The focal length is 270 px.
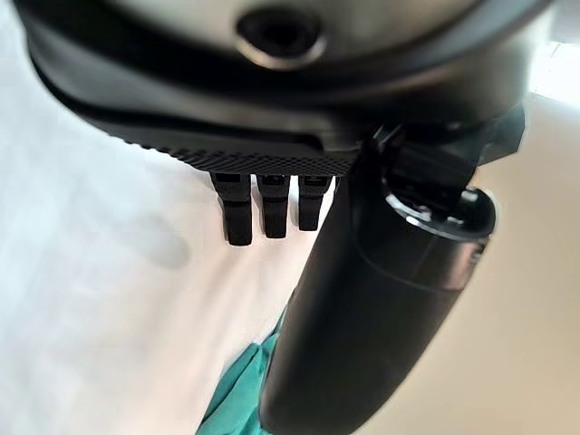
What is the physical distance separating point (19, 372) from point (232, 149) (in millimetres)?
205

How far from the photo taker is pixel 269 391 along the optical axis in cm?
7.8

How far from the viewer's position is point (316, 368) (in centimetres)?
6.2

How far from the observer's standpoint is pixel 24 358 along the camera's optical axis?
6.17 inches

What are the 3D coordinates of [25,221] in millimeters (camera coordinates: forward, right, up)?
(147, -150, 4)

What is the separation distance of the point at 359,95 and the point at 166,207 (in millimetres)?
132

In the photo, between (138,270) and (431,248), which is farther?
(138,270)

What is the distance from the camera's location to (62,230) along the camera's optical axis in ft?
0.476

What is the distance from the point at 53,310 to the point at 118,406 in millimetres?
72

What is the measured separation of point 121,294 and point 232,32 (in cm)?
15.9

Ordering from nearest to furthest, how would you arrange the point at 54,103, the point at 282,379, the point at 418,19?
the point at 418,19, the point at 282,379, the point at 54,103

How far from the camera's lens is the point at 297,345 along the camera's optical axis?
64 mm

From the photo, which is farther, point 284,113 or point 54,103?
point 54,103

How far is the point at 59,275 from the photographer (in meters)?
0.148

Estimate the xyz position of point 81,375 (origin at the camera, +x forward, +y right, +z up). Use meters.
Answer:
(0.158, -0.128, -0.085)

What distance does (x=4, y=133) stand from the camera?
143 mm

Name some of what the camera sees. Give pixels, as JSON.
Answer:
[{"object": "teal garment", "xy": [237, 404]}]

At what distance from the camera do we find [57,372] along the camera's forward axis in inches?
6.17
